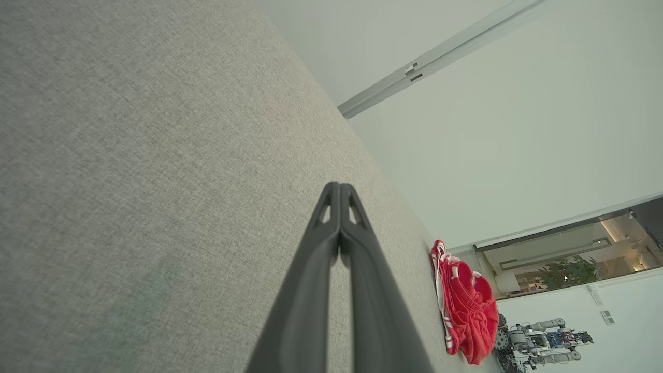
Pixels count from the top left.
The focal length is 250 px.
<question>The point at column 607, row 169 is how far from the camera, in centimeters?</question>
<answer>88.1cm</answer>
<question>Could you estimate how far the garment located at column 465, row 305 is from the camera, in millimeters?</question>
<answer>449mm</answer>
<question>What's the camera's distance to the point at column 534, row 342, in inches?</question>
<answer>99.4in</answer>
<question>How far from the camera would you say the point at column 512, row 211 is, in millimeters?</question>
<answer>1069mm</answer>
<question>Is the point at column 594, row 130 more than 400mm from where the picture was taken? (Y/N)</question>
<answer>Y</answer>
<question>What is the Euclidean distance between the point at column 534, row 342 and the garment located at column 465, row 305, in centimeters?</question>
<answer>316.6cm</answer>
